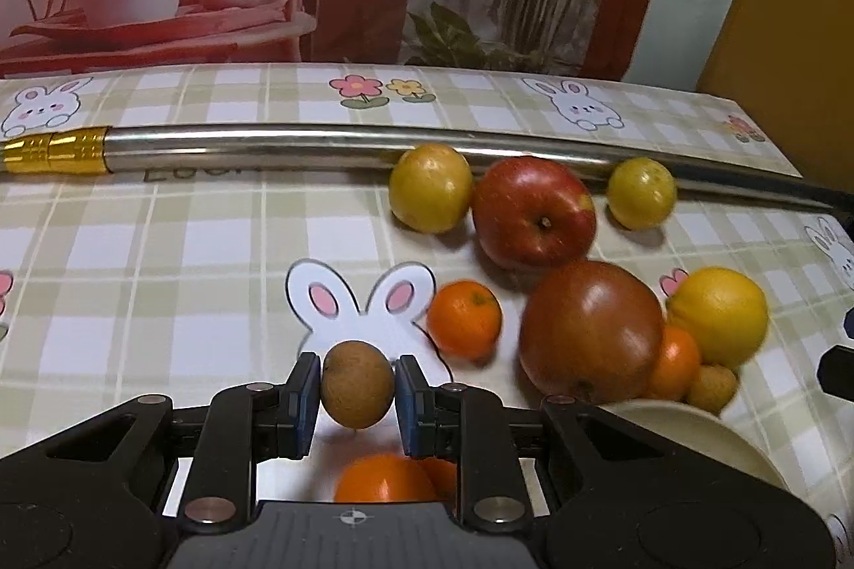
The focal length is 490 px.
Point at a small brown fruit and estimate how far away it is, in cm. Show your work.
Location: (355, 383)
Opposite edges: (358, 341), (358, 430)
Size in the image = 430 − 341 = 89 px
Actual size ≈ 2.6 cm
Distance from the camera = focal length × actual size / size in the image = 490 × 2.6 / 89 = 14.3 cm
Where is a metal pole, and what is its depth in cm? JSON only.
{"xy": [299, 144], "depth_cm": 27.9}
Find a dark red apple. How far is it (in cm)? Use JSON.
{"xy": [531, 209], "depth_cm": 21.8}
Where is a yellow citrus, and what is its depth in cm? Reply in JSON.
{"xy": [719, 315], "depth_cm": 18.4}
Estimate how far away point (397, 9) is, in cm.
57.4
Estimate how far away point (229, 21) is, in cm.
53.8
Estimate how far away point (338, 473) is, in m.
0.177
